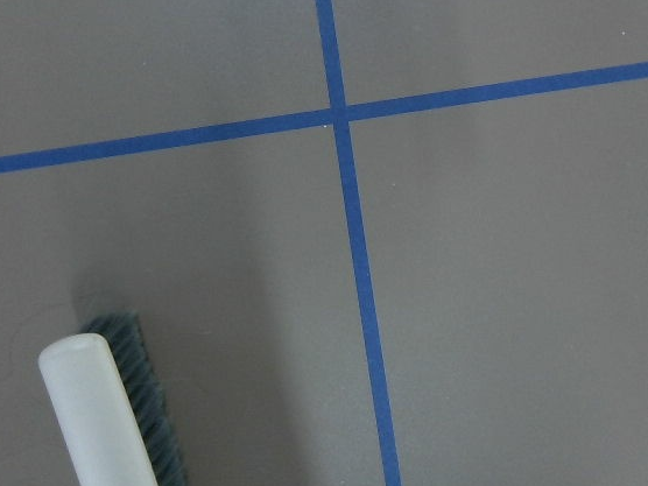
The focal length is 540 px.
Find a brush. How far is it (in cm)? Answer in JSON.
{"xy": [105, 392], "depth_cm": 28.6}
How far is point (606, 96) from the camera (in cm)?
34.2
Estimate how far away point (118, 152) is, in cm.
33.6
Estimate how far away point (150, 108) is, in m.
0.336
